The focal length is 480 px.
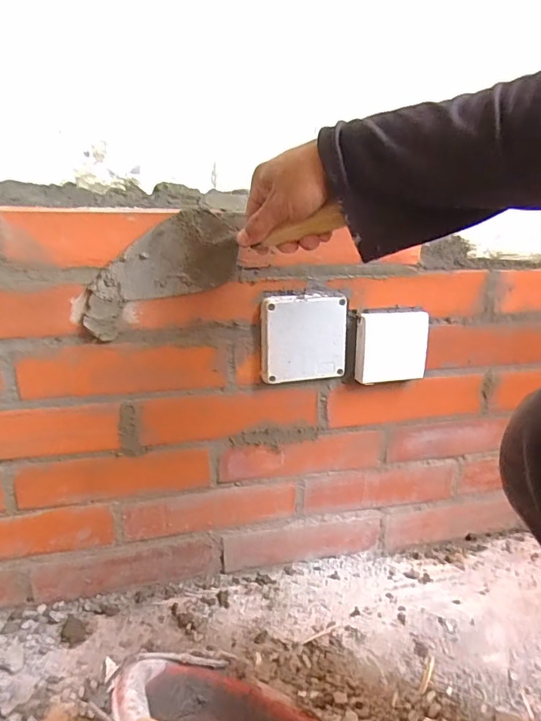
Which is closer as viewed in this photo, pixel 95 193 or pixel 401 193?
pixel 401 193

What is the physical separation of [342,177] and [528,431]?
23.5cm

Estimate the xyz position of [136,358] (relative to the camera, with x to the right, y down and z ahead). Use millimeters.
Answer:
(-152, -2, 545)

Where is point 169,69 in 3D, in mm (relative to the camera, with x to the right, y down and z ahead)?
(-92, -265, 437)

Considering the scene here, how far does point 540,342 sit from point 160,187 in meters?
0.55

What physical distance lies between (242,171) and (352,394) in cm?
29.8

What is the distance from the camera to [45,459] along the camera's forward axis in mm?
558

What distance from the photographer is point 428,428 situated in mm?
674

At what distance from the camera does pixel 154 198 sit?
0.52 meters

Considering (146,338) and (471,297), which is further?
(471,297)

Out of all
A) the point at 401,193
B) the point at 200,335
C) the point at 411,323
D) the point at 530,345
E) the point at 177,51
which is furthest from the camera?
the point at 530,345

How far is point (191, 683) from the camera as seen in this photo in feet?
1.16

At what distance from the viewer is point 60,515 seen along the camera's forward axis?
585mm

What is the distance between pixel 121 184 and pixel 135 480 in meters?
0.34

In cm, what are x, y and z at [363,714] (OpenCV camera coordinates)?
(9.1, 34.9, 47.3)

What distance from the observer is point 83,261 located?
504mm

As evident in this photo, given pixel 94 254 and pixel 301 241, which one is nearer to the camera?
pixel 301 241

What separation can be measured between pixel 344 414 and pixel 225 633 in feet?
0.99

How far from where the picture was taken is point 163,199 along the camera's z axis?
52.2cm

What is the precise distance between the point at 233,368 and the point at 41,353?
0.693 feet

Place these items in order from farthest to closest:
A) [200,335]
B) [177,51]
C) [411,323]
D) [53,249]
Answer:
1. [411,323]
2. [200,335]
3. [53,249]
4. [177,51]

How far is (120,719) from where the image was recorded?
9.47 inches

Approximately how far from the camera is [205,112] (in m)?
0.47
